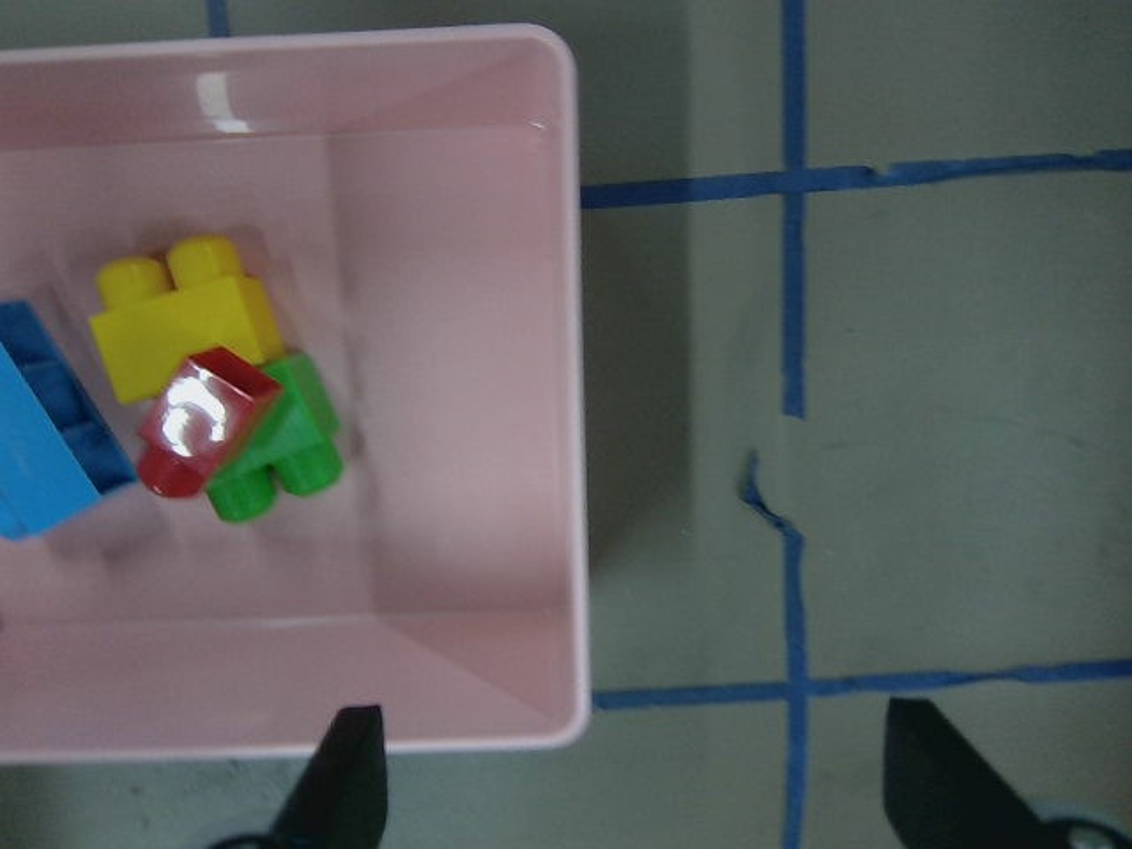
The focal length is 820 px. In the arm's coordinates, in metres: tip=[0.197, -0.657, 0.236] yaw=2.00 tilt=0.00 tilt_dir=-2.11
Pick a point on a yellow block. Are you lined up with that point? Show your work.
Yellow block: at (160, 319)
Where the gripper would land: (597, 492)
Offset right in the image ≈ -0.180 m
Offset up in the image ≈ 0.085 m
Image right, in the arm's axes = (cos(yaw), sin(yaw)) = (cos(2.00), sin(2.00)) = (-0.416, 0.909)
Image up, in the arm's axes = (-sin(yaw), cos(yaw)) = (-0.909, -0.416)
Move = offset right × image right + offset up × image up = -0.180 × (-0.416, 0.909) + 0.085 × (-0.909, -0.416) = (-0.002, -0.199) m
Goal = tip + move = (0.197, -0.657) + (-0.002, -0.199) = (0.195, -0.856) m
Length of the move = √((-0.002)² + (-0.199)²) = 0.199 m
Lined up (within 0.02 m)? 0.199 ≥ 0.02, so no
